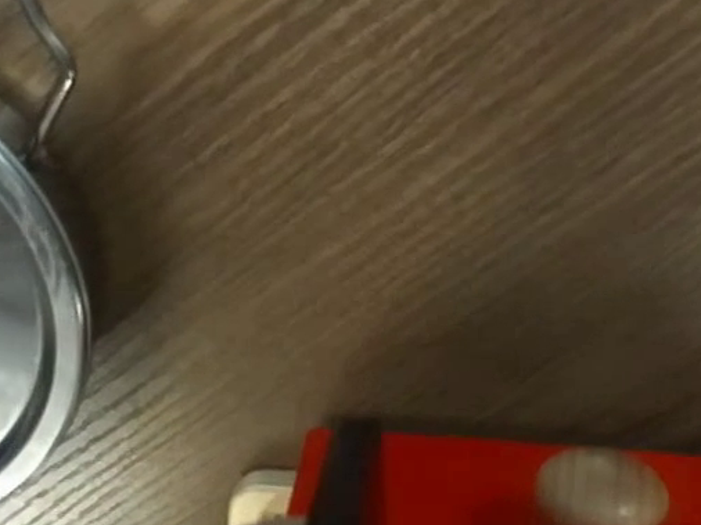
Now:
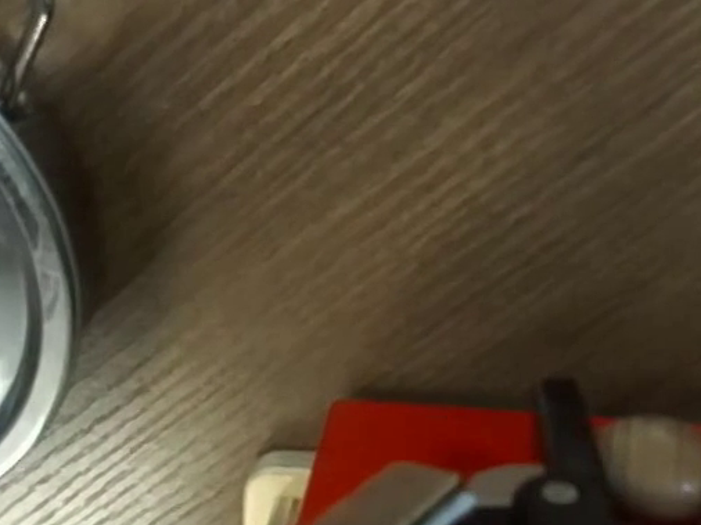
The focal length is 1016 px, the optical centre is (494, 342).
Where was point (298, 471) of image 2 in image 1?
[280, 489]
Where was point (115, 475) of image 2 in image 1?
[108, 491]
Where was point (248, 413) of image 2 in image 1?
[234, 435]
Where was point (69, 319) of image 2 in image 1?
[80, 348]
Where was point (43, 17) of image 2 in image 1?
[66, 84]
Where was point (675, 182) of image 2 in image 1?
[625, 234]
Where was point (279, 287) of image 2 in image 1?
[266, 321]
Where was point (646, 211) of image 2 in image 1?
[599, 259]
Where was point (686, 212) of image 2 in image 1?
[634, 261]
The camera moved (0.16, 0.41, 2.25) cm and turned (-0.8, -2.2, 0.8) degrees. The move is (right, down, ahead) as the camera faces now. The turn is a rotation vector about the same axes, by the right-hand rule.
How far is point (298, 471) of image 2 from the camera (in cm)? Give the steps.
In image 1: (280, 489)
Lens distortion: small
Corrected for the turn = (280, 489) rotated by (0.8, 2.2, -0.8) degrees = (323, 476)
Shift in x = 323 - 298 = 25 px
Pixels from centre = 323 - 494 = -171 px
Depth = (focal length * move right - pixels from centre * move ahead) / shift = (1016 * 0.16 - (-171) * 2.25) / 25 = (162.56 - (-384.75)) / 25 = 547.31 / 25 = 21.9 cm
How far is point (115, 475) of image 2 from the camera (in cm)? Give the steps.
In image 1: (108, 491)
Lens distortion: small
Corrected for the turn = (108, 491) rotated by (0.8, 2.2, -0.8) degrees = (155, 480)
Shift in x = 155 - 115 = 40 px
Pixels from centre = 155 - 494 = -339 px
Depth = (focal length * move right - pixels from centre * move ahead) / shift = (1016 * 0.16 - (-339) * 2.25) / 40 = (162.56 - (-762.75)) / 40 = 925.31 / 40 = 23.1 cm
